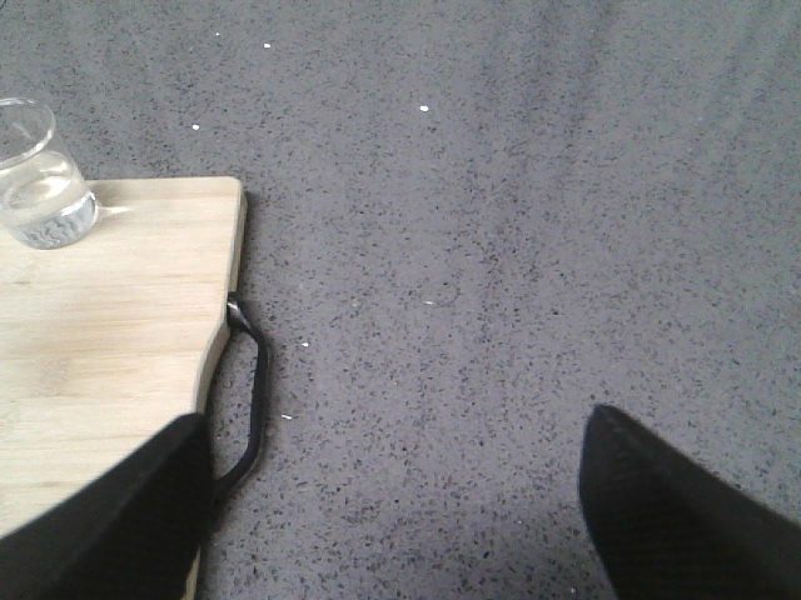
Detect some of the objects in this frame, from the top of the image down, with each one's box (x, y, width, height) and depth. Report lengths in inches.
clear glass cup: [0, 99, 99, 150], 11.9 in
wooden cutting board: [0, 178, 245, 358], 11.5 in
black handle: [213, 292, 57, 214], 12.1 in

